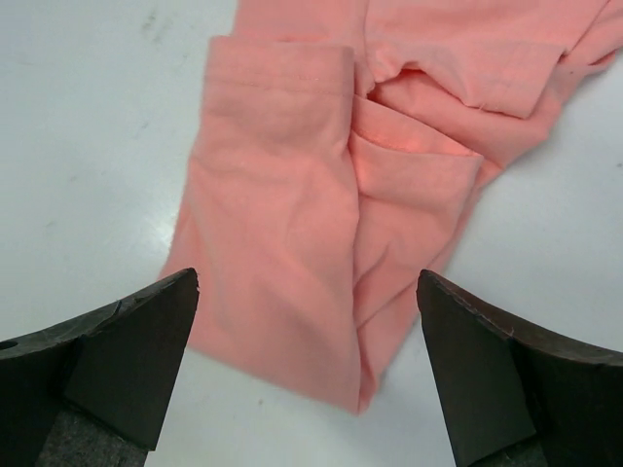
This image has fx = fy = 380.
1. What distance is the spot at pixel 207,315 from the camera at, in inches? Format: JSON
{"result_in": 9.3}
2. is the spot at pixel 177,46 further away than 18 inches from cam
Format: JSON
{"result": false}
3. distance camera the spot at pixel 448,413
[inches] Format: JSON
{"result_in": 4.5}
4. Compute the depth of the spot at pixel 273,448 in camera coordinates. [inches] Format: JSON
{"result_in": 10.2}
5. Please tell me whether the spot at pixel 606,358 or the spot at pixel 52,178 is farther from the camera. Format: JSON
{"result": "spot at pixel 52,178"}
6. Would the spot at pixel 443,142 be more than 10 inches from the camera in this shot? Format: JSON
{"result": false}
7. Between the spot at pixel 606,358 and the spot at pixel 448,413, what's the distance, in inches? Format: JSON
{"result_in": 2.4}
